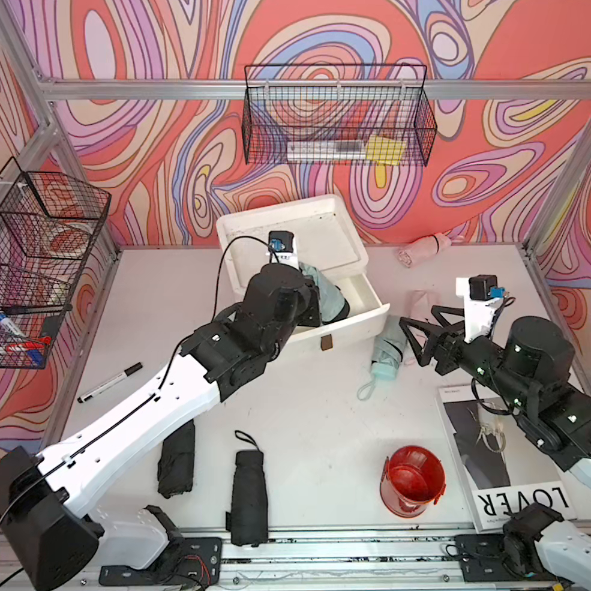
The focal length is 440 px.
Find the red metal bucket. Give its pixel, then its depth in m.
(414, 478), 0.824 m
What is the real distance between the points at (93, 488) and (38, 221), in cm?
54.7
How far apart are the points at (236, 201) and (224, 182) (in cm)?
6.2
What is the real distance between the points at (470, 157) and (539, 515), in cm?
77.6
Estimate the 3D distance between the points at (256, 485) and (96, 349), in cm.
52.3
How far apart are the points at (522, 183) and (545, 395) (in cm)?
75.7
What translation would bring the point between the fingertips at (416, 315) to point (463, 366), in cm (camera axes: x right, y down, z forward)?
4.5, 6.8, -8.5
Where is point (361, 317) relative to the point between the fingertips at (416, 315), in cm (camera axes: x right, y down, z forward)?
-7.3, 1.1, 10.7
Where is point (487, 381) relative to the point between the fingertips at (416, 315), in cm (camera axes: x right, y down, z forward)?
7.2, 8.5, -10.1
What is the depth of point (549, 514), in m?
0.67
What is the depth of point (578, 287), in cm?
107.1
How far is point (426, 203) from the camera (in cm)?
116.5
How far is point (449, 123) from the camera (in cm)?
99.4
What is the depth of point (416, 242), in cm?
120.5
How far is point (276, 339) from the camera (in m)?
0.56
